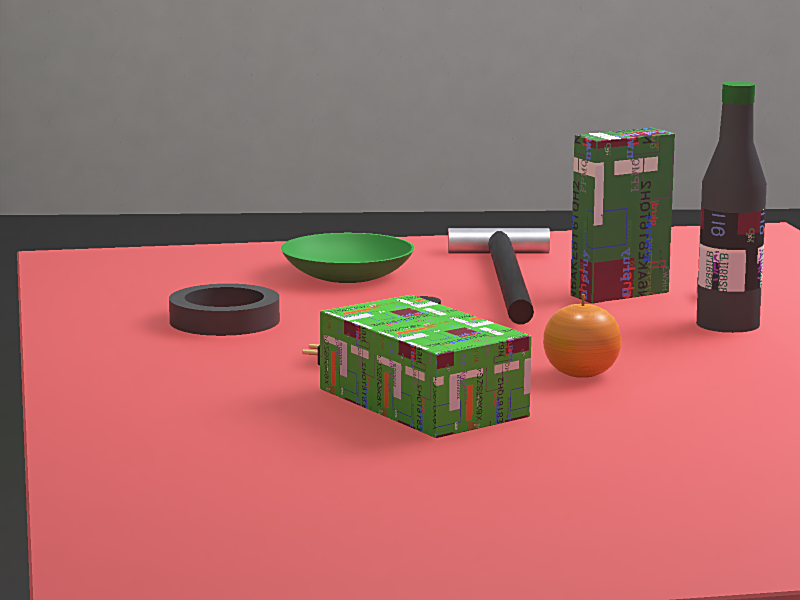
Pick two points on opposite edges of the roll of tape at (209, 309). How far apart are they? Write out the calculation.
Actual size ≈ 10.3 cm
Edge pixels: (169, 309), (279, 309)
Apparent size = 279 - 169 = 110 px
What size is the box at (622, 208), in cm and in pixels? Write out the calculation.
Actual size ≈ 16.8 cm
Edge pixels: (620, 299), (624, 130)
Apparent size = √((624 - 620)² + (299 - 130)²) = 169 px
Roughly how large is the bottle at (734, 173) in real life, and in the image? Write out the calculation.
Actual size ≈ 23.5 cm
Edge pixels: (727, 332), (739, 81)
Apparent size = √((739 - 727)² + (332 - 81)²) = 251 px
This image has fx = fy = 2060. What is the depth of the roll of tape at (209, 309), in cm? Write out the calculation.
Distance from the camera = focal length × actual size / apparent size = 2060 × 10.3 / 110 = 192.9 cm
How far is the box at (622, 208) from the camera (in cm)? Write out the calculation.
Distance from the camera = focal length × actual size / apparent size = 2060 × 16.8 / 169 = 204.8 cm
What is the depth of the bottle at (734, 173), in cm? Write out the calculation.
Distance from the camera = focal length × actual size / apparent size = 2060 × 23.5 / 251 = 192.9 cm
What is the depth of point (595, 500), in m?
1.494
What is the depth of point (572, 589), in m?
1.332
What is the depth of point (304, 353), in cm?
183.5
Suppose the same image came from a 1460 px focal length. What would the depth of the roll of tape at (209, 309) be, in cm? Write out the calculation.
Distance from the camera = focal length × actual size / apparent size = 1460 × 10.3 / 110 = 136.7 cm
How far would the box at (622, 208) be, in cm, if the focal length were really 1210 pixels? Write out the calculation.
Distance from the camera = focal length × actual size / apparent size = 1210 × 16.8 / 169 = 120.3 cm
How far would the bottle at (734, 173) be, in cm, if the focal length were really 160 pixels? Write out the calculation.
Distance from the camera = focal length × actual size / apparent size = 160 × 23.5 / 251 = 15.0 cm
